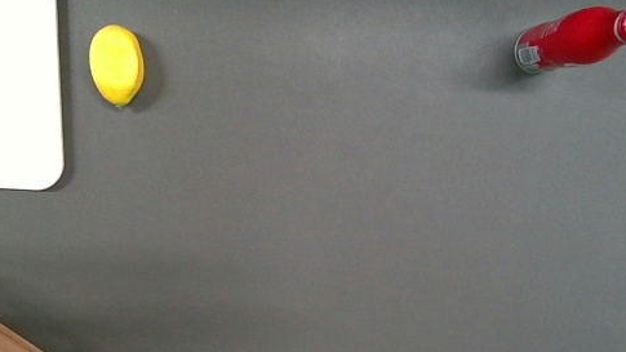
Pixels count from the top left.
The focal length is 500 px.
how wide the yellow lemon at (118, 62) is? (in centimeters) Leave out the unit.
5.7
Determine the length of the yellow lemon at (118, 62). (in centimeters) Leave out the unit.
8.0
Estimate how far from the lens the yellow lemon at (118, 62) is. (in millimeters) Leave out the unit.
535
